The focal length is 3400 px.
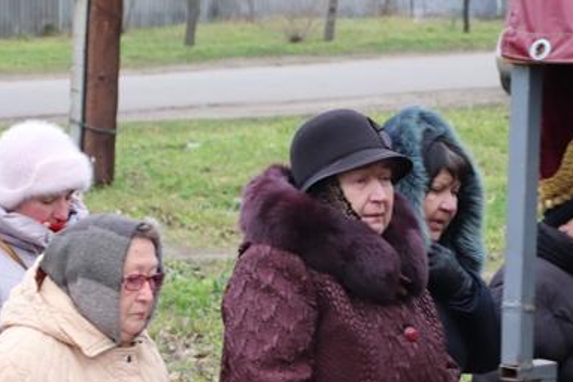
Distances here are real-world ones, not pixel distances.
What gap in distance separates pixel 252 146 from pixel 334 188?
25661mm

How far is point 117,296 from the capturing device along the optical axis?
324 inches

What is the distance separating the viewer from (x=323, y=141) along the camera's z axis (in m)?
9.06

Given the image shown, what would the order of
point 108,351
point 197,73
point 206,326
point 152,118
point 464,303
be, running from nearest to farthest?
point 108,351 → point 464,303 → point 206,326 → point 152,118 → point 197,73

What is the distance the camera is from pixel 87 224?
8407mm

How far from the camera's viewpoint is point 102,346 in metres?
8.22

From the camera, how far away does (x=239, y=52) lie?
6274cm

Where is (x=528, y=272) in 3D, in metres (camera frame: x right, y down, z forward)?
(0.62, 0.21, 8.69)

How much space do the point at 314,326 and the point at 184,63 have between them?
5139 centimetres

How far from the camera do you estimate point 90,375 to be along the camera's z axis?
8.28 m

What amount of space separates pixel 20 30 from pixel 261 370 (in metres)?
70.2

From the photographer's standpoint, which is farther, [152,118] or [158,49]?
[158,49]

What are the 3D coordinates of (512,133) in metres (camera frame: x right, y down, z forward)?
(0.56, -0.14, 8.45)

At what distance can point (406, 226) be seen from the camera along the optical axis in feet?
30.9

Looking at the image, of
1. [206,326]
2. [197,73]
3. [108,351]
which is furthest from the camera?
[197,73]

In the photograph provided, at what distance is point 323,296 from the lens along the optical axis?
885 centimetres

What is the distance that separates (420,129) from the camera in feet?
34.8

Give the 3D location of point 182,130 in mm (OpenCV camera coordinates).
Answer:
(-1193, -695, 39102)

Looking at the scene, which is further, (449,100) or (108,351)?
(449,100)

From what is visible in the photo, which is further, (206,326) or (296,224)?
(206,326)

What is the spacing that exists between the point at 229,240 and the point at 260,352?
56.5ft

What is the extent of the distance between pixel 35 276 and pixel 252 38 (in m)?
63.9

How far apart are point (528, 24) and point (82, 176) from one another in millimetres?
2384
